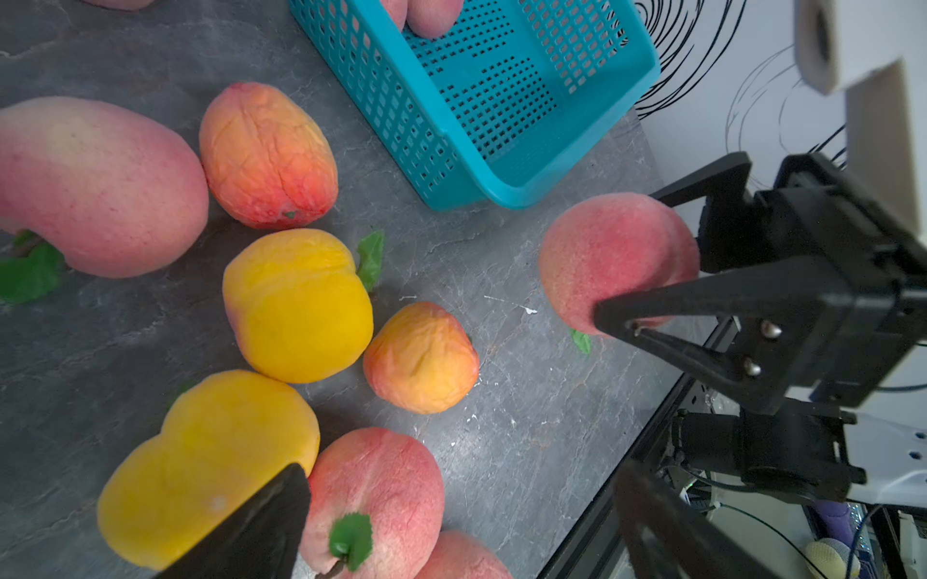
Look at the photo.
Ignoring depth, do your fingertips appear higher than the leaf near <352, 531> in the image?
Yes.
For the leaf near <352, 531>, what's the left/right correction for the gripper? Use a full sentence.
To be in line with the leaf near <352, 531>, the fingertips should slide 0.047 m to the left.
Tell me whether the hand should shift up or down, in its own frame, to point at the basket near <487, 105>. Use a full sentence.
For pointing at the basket near <487, 105>, the required vertical shift in the gripper's own frame is up.
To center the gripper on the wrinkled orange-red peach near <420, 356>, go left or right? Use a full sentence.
The lateral correction needed for the wrinkled orange-red peach near <420, 356> is to the left.
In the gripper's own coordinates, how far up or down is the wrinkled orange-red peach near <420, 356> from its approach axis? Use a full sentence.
The up/down offset of the wrinkled orange-red peach near <420, 356> from the tool axis, in the gripper's frame, is 0.031 m down.
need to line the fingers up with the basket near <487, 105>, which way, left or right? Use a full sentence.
To bring the tool in line with the basket, nudge it right.
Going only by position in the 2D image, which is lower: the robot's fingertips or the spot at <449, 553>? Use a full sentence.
The spot at <449, 553> is lower in the 2D image.
